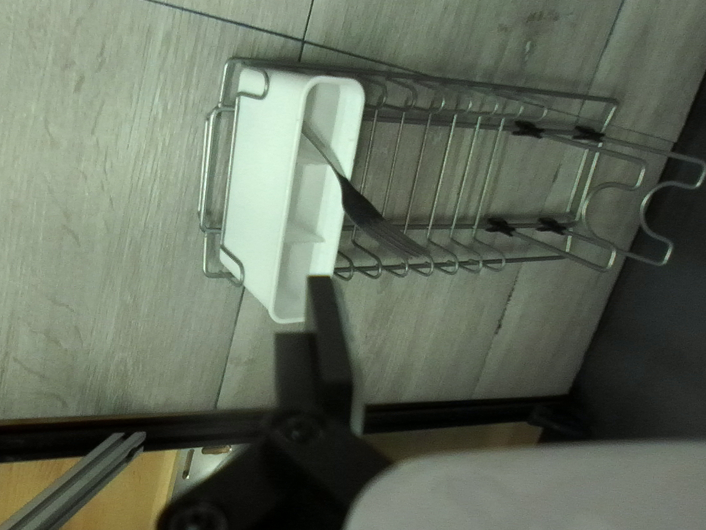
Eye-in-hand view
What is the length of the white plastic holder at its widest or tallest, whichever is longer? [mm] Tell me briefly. close to 152mm
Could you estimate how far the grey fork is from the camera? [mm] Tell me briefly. 405mm.
